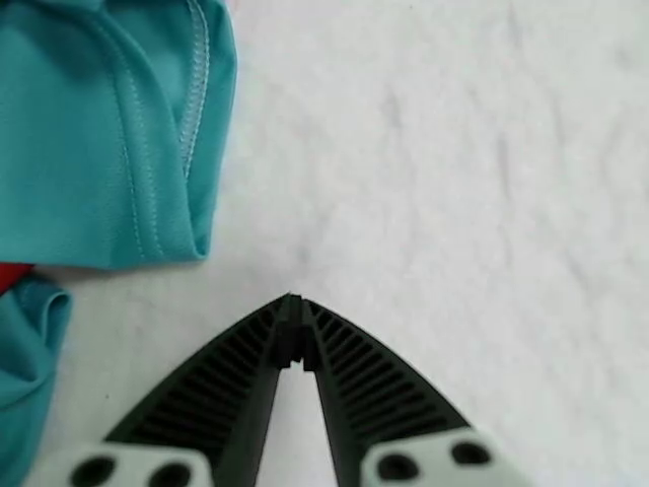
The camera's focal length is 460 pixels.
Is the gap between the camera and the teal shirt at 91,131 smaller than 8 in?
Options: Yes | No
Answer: Yes
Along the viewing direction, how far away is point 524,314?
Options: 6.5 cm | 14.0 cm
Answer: 14.0 cm
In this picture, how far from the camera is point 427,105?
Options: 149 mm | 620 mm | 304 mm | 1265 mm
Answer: 149 mm
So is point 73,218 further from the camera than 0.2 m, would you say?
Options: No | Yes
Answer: No
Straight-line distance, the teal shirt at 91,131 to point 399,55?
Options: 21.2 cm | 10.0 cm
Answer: 10.0 cm
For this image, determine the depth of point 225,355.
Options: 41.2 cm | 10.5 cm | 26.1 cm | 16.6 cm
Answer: 10.5 cm
